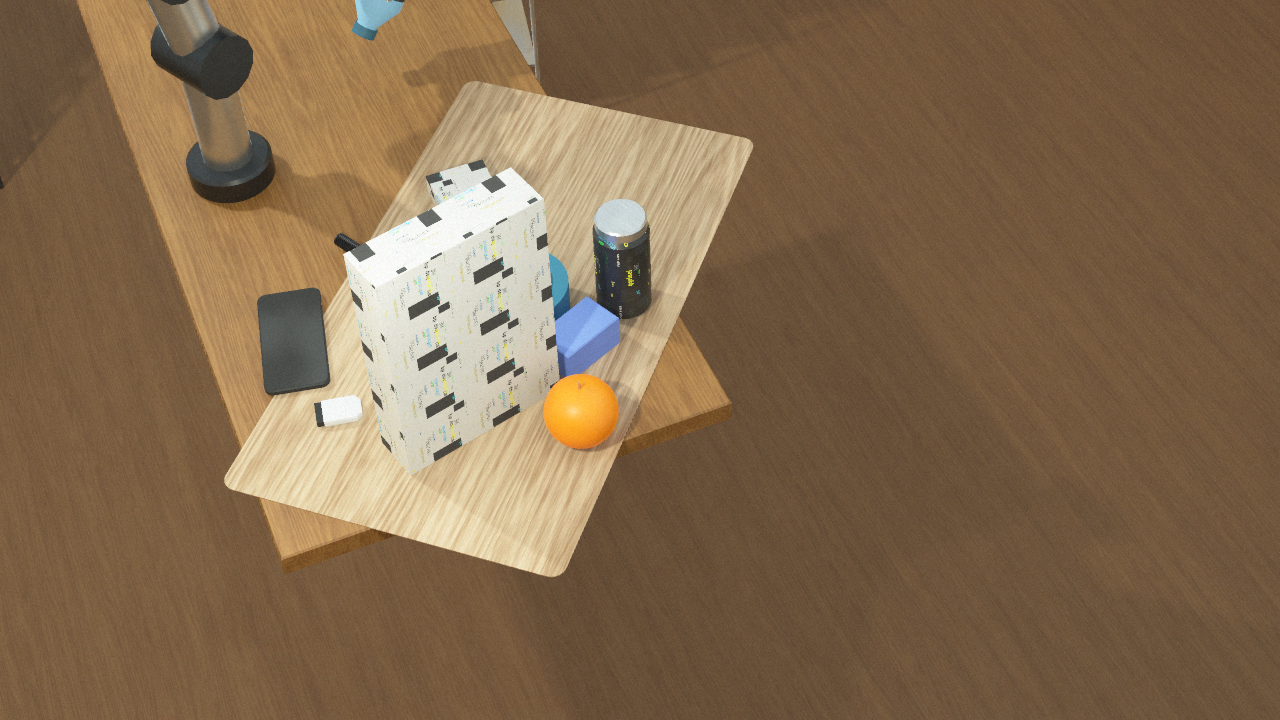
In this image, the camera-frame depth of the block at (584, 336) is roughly 6.6 feet.
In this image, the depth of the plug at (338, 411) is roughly 6.6 feet.
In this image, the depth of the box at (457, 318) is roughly 6.0 feet.
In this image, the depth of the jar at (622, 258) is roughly 6.6 feet.
